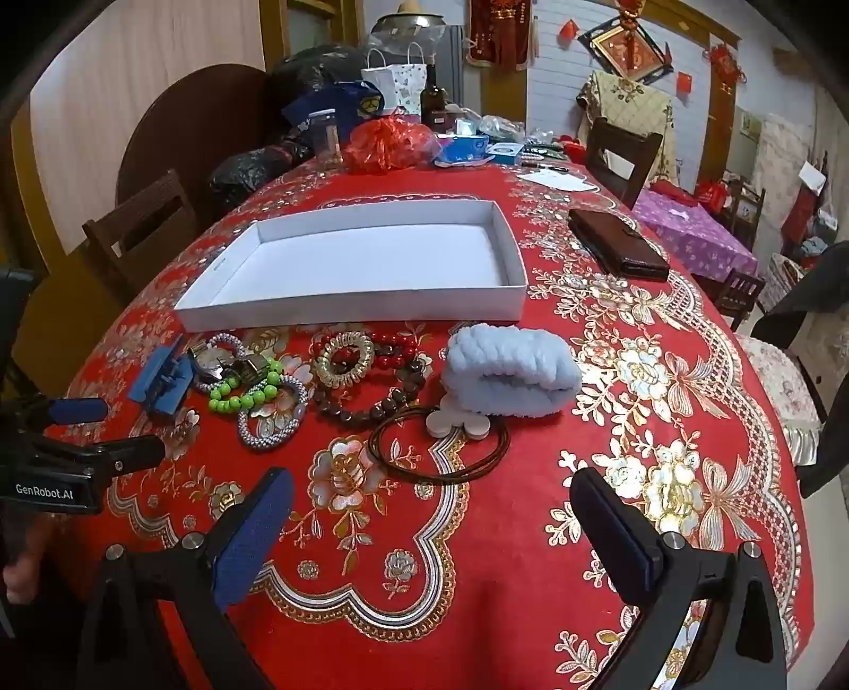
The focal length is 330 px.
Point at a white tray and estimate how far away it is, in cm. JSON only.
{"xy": [423, 259], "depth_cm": 32.6}
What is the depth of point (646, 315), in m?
0.258
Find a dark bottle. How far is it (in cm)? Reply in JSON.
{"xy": [434, 118], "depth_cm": 75.7}
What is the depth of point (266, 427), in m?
0.199
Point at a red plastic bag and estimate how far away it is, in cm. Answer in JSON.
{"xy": [387, 142], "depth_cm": 60.2}
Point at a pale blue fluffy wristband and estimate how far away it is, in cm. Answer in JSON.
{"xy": [499, 370], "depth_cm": 16.8}
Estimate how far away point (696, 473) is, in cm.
15.4
